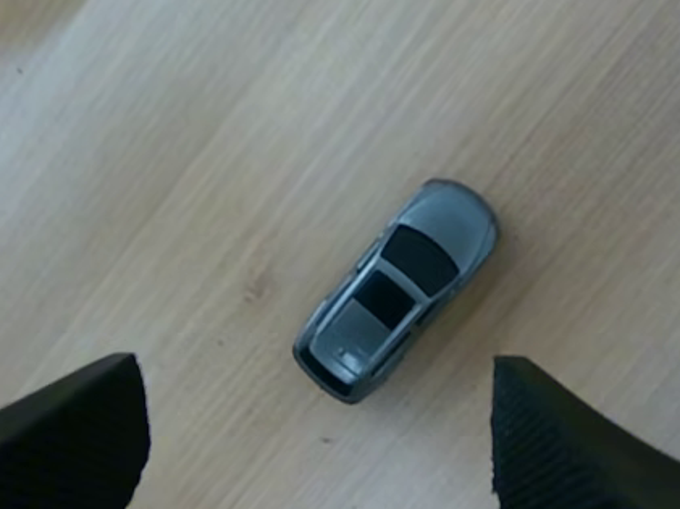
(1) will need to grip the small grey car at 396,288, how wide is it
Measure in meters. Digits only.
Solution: 0.023
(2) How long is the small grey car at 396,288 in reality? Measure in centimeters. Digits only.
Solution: 6.5
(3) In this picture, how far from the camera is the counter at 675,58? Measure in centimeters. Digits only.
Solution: 17.5
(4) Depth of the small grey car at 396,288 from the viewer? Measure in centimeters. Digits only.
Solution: 16.1
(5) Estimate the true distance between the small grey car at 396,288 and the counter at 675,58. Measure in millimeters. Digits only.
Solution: 101
